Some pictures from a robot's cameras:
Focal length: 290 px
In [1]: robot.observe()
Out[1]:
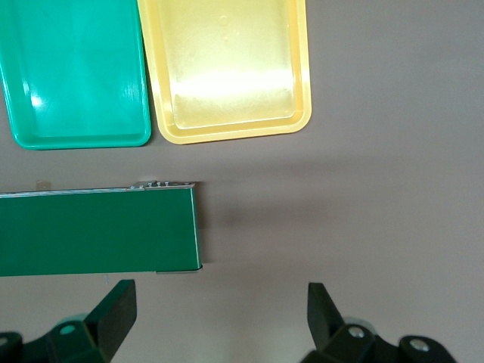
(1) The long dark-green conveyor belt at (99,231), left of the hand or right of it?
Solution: left
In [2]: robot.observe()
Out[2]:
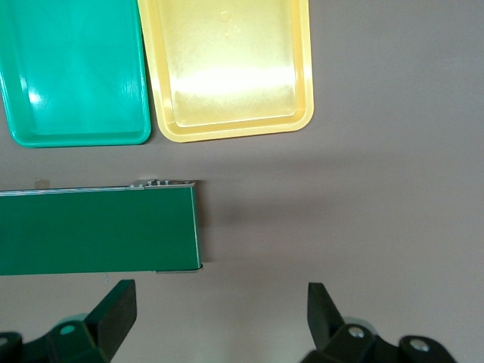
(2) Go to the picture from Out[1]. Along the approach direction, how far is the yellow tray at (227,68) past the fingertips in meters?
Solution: roughly 0.372 metres
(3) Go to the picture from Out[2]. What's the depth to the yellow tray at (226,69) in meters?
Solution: roughly 0.501 metres
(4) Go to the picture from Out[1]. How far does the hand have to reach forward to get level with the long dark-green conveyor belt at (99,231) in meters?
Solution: roughly 0.339 metres
